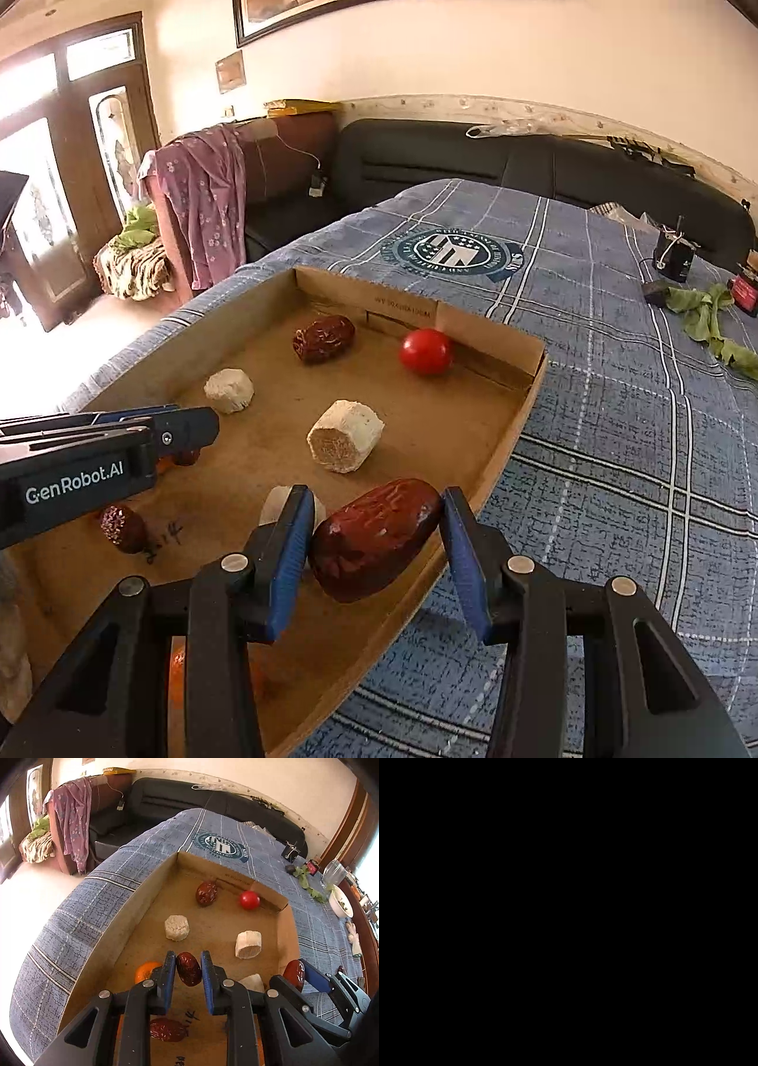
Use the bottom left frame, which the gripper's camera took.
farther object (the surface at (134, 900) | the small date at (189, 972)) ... the surface at (134, 900)
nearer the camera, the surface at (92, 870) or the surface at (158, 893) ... the surface at (158, 893)
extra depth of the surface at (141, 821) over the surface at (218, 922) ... 93.8 cm
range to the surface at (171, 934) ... 14.6 cm
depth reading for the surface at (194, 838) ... 32.4 cm
